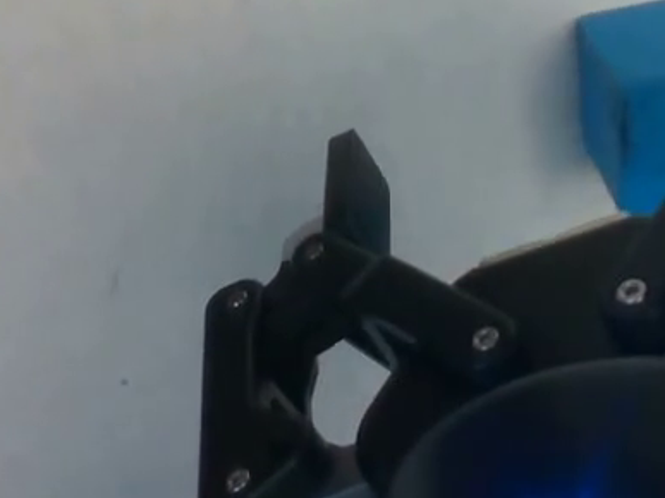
Camera-to-surface at (174, 249) range? Use metres. Return JSON.
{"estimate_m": 0.382}
which one closer to camera, the surface at (239, 9) or the surface at (103, 359)? Return JSON.
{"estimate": "surface at (239, 9)"}
What distance is the surface at (509, 81) from the camera at? Use metres. Return JSON.
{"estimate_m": 0.346}
please estimate depth for the surface at (488, 232)
Use metres. Return JSON.
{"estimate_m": 0.383}
Which of these is closer to the viewer: the surface at (368, 133) or the surface at (38, 450)? Return JSON.
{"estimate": "surface at (368, 133)"}
So how far is the surface at (38, 450) from the surface at (174, 249)? Use metres. Return JSON.
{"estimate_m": 0.118}
